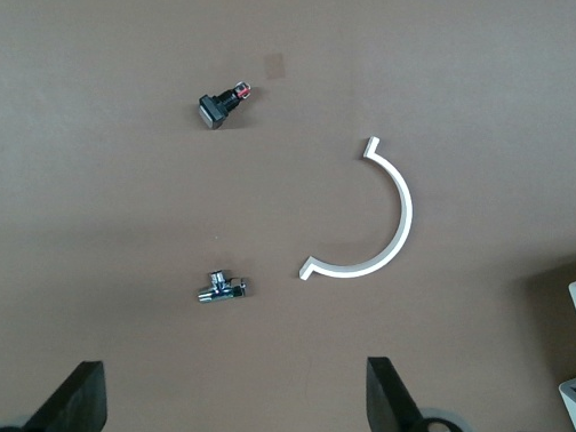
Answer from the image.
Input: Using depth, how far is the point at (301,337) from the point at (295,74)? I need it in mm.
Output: Around 332mm.
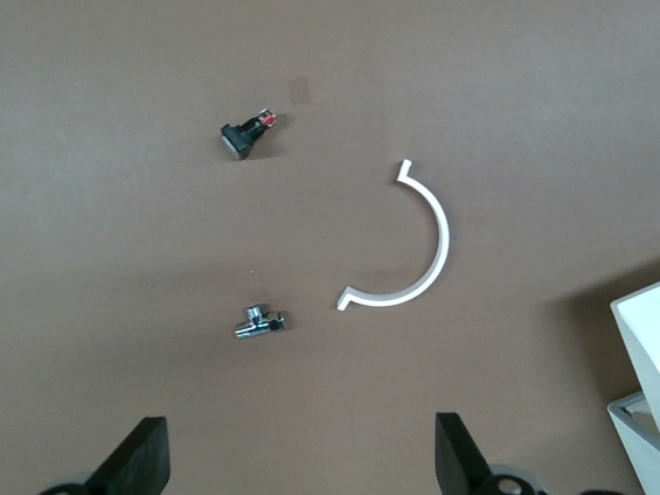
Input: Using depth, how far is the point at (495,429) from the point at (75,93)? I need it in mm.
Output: Around 666mm.
